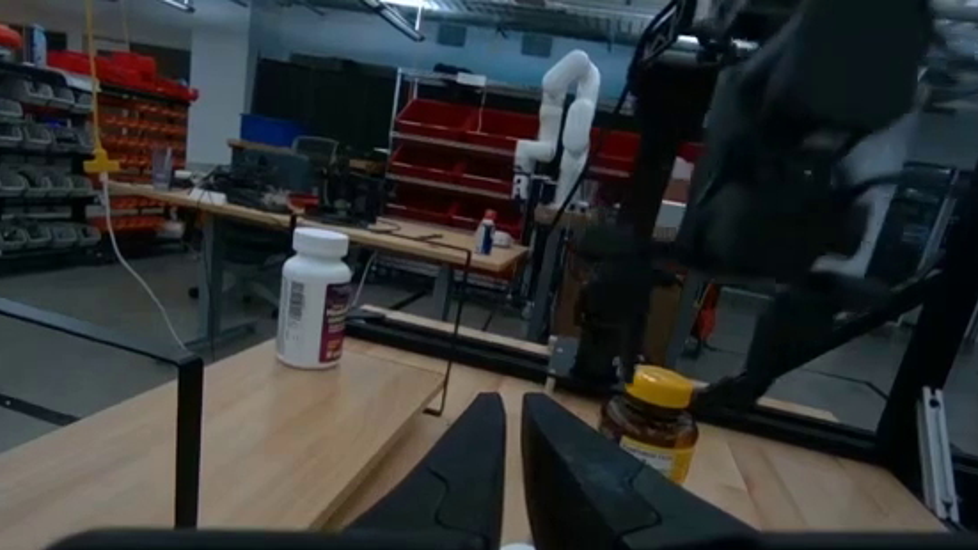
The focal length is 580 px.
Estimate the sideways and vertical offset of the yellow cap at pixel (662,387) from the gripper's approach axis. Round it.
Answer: It's 13 cm to the right and 12 cm down in the gripper's frame.
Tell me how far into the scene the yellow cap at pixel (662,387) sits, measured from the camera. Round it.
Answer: Depth: 41 cm.
